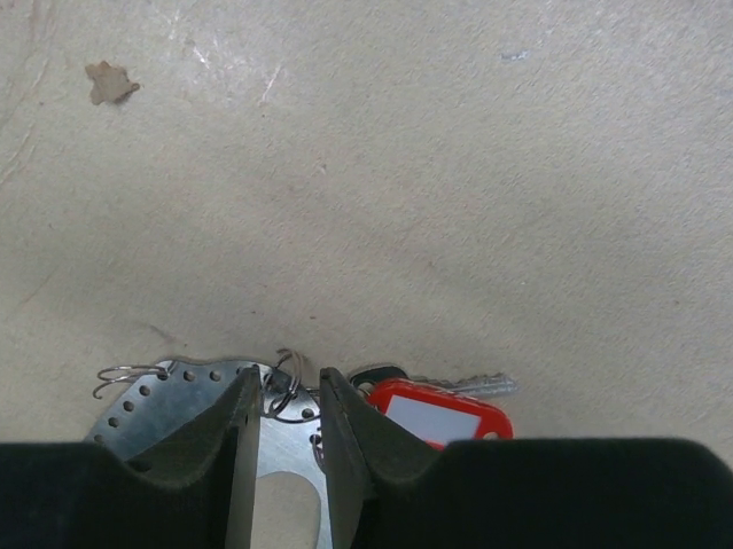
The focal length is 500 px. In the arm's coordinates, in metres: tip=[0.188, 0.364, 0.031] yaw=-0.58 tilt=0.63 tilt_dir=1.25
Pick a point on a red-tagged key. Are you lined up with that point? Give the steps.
Red-tagged key: at (444, 417)
Going straight down, the gripper lands at: (300, 379)
Gap right in the image ≈ 0.048 m
Gap up in the image ≈ -0.011 m
Image right, in the arm's axes = (cos(yaw), sin(yaw)) = (cos(-0.58), sin(-0.58)) = (0.836, -0.548)
Image up, in the arm's axes = (-sin(yaw), cos(yaw)) = (0.548, 0.836)
Move = gap right × image right + gap up × image up = 0.048 × (0.836, -0.548) + (-0.011) × (0.548, 0.836) = (0.034, -0.036) m
Target = tip + move = (0.188, 0.364) + (0.034, -0.036) = (0.222, 0.328) m
Distance to move = √(0.034² + (-0.036)²) = 0.050 m
Lined up (within 0.02 m)? 0.050 ≥ 0.02, so no
